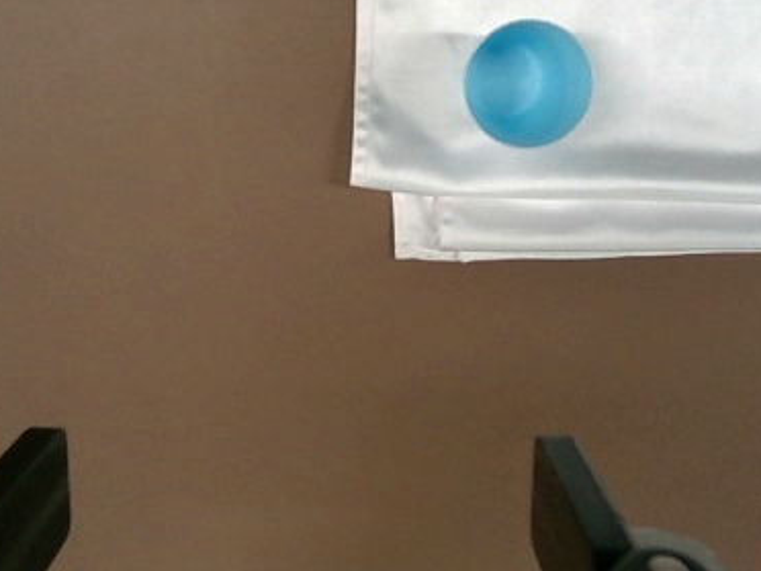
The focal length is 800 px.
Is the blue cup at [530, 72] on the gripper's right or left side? The blue cup at [530, 72]? right.
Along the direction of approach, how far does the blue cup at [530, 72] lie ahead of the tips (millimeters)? 290 millimeters ahead.
